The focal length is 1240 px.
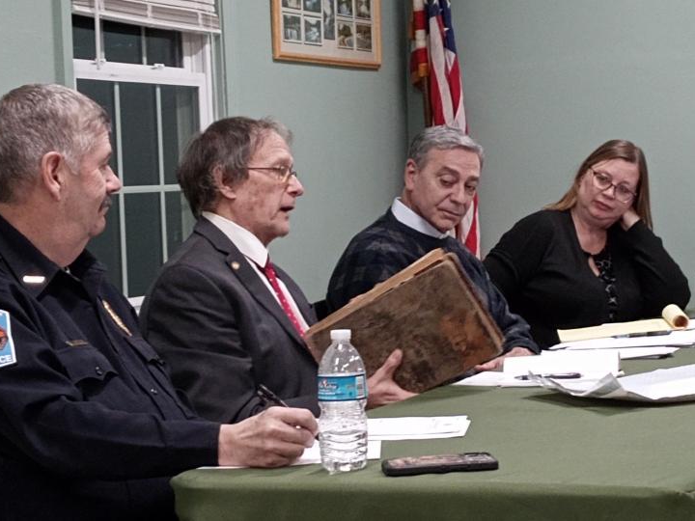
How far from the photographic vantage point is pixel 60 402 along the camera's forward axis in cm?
186

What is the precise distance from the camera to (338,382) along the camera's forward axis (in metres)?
1.85

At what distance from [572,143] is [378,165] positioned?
0.85m

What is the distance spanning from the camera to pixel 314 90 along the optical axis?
4800 millimetres

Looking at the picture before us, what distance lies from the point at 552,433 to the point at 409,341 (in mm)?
605

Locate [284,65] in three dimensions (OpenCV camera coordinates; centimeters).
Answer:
(-23, -72, 460)

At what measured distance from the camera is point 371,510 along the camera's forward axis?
5.56ft

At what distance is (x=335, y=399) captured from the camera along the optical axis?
1.84m

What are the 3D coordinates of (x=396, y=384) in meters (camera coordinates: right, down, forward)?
(0.10, 0.26, 2.57)

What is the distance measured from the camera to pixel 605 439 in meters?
1.91

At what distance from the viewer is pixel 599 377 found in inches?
102

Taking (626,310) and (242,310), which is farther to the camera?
(626,310)

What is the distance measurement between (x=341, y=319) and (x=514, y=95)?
314 centimetres

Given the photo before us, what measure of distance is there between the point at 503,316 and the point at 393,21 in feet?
7.29

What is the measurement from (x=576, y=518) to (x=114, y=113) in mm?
2686

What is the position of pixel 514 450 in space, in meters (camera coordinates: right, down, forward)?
(0.25, 0.29, 1.88)

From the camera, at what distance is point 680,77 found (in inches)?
203

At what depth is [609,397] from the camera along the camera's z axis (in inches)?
89.3

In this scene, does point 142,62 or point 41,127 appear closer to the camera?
point 41,127

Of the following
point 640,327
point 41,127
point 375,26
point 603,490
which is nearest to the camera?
point 603,490

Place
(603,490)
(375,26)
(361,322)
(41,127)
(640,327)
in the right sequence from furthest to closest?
(375,26) → (640,327) → (361,322) → (41,127) → (603,490)

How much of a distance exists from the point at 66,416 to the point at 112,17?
2.16 meters

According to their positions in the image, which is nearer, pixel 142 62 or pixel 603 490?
pixel 603 490
